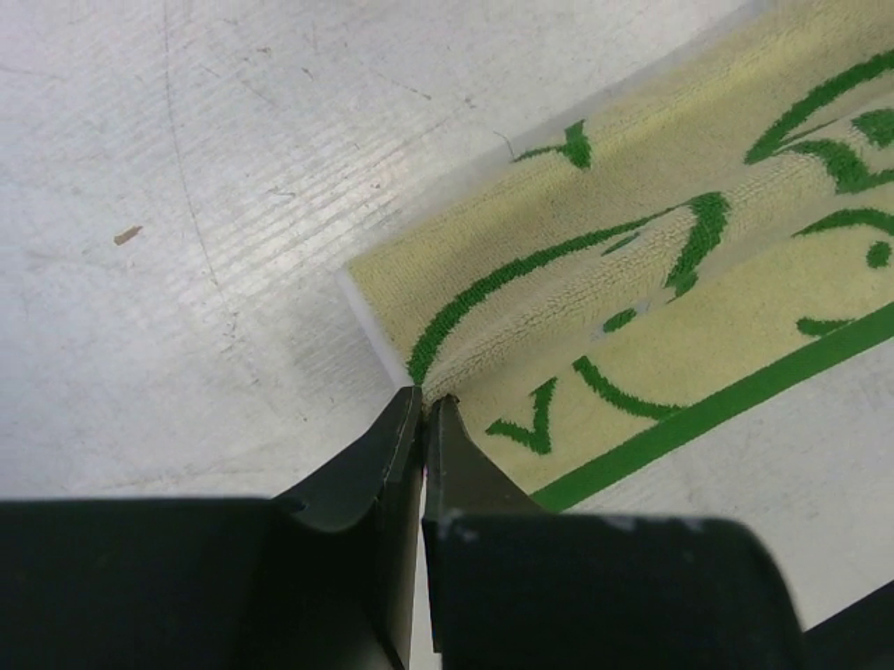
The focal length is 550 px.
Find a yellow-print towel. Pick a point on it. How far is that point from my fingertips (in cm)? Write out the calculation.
Where the fingertips would meet: at (425, 404), depth ~ 14.9 cm
Yellow-print towel: at (721, 203), depth ~ 14.3 cm
Ahead = object depth - fingertip depth = 14.3 - 14.9 = -0.6 cm
Right of the fingertips ~ 7.8 cm
Down from the fingertips ~ -5.3 cm
Distance = sqrt(ahead**2 + right**2 + down**2) = sqrt((-0.6)**2 + 7.8**2 + (-5.3)**2) = 9.4 cm
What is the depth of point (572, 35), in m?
0.216
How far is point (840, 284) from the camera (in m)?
0.241
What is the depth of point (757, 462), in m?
0.263
